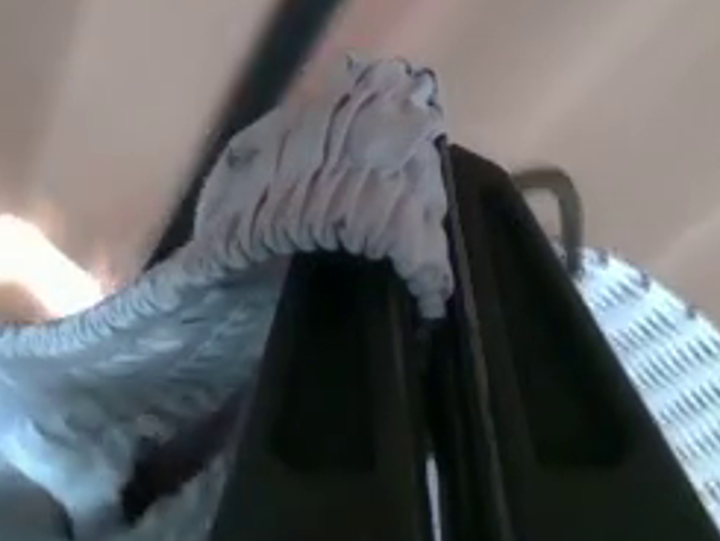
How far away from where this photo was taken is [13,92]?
0.672 meters

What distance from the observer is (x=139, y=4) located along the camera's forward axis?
0.596m

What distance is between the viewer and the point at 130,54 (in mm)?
636

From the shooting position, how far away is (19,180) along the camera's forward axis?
766 mm
